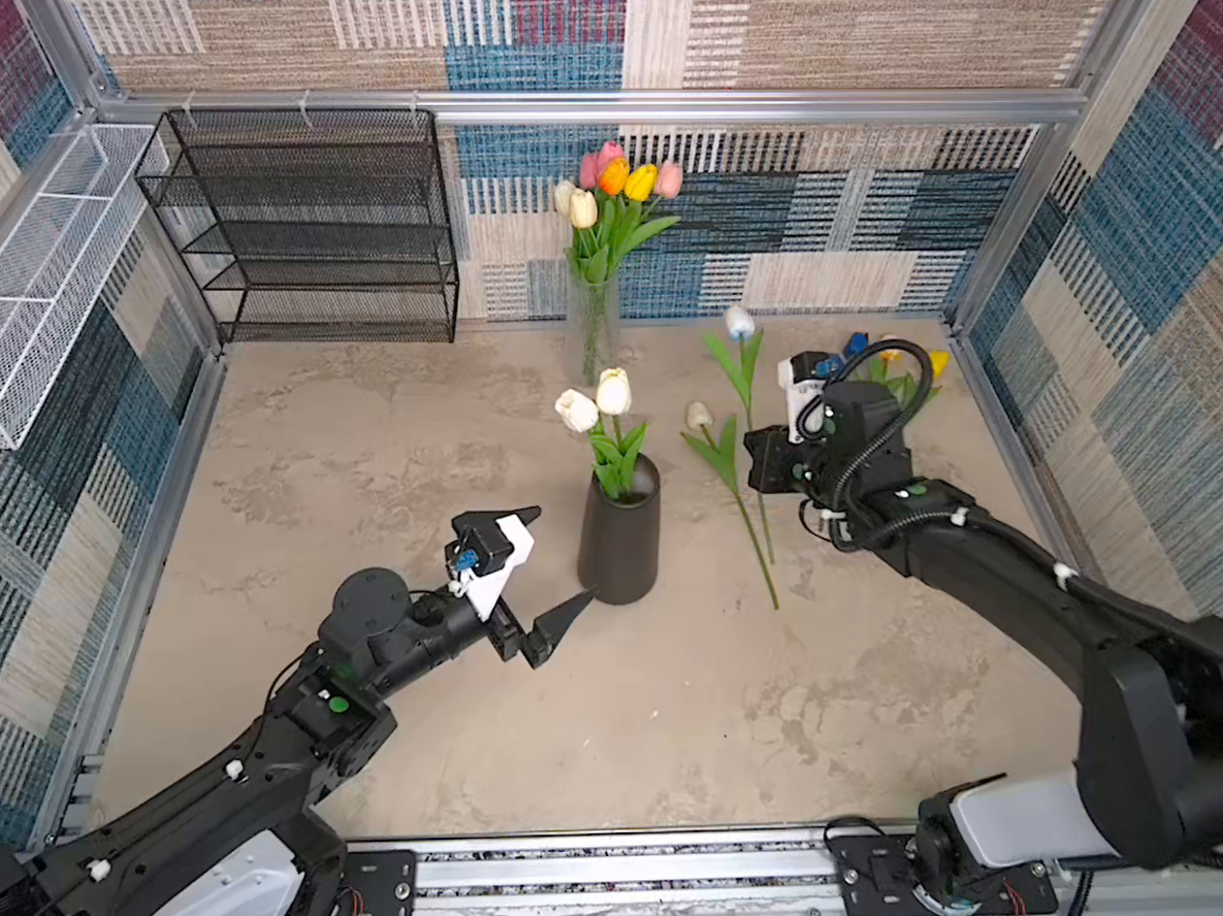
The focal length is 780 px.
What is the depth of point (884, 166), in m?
1.090
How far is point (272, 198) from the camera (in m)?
1.095
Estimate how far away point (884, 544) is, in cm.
65.2
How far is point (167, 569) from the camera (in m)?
0.969
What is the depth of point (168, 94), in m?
0.948
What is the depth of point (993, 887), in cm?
69.3
